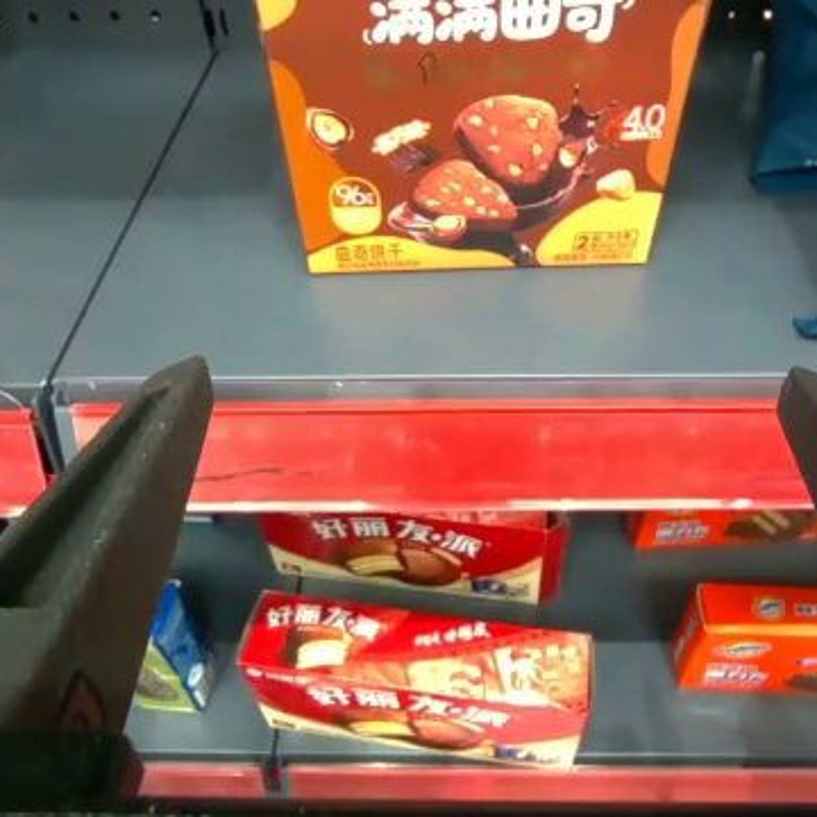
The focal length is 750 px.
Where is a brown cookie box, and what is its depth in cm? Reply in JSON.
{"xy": [486, 125], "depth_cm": 24.9}
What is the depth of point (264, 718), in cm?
57.0
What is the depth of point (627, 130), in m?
0.252
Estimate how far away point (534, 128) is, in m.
0.250
